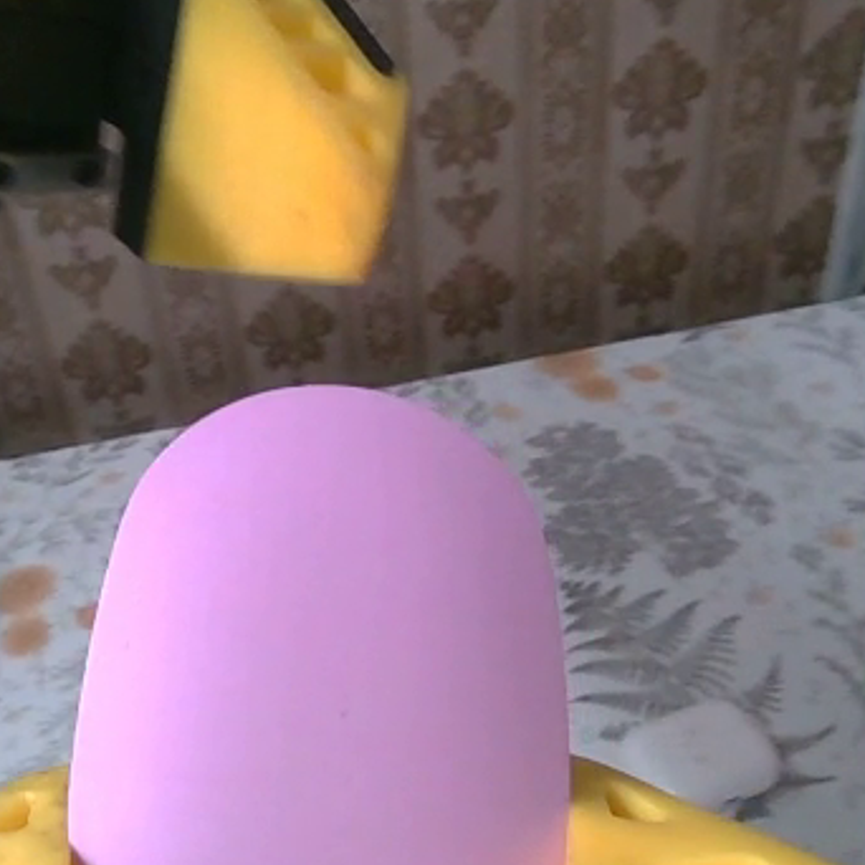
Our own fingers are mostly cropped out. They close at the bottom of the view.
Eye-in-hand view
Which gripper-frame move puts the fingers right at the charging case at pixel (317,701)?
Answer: right: 0.000 meters, up: 0.022 meters, back: 0.009 meters
